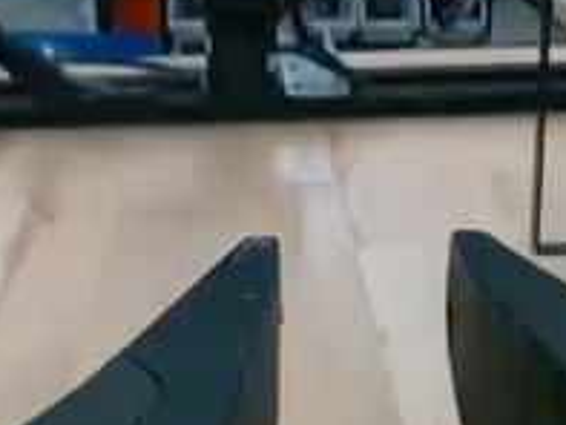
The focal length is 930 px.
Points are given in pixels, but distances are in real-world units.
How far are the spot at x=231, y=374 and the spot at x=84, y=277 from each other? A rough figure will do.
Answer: 48 cm
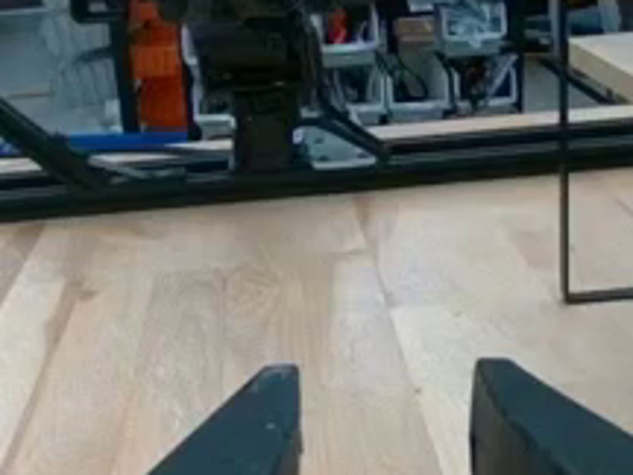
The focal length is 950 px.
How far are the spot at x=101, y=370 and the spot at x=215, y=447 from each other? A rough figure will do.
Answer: 47 cm
